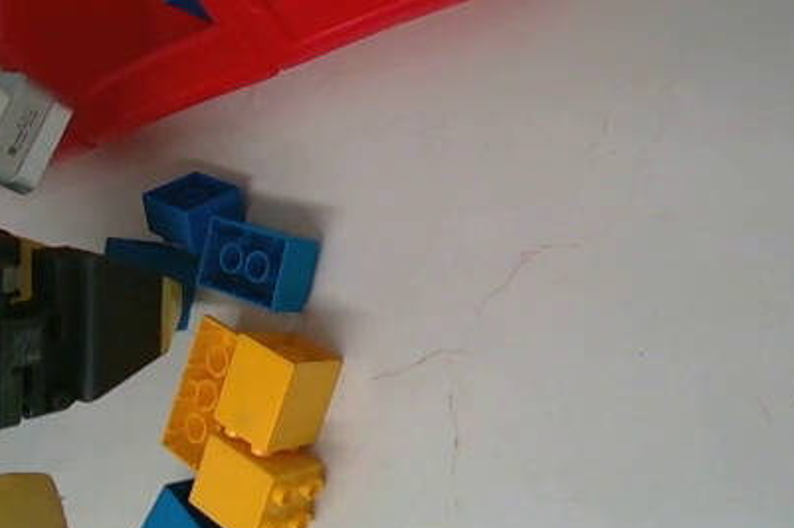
**Quick one: is the gripper right or left of the square yellow-orange brick located at <280, 380> in the frame?**
Right.

**Horizontally in the frame, is the hand to the right or left of the blue brick located at <185, 206>?**
Right.

**In image coordinates, must the blue brick located at <185, 206> move up or down to reach the square yellow-orange brick located at <280, 380>?**
Down.

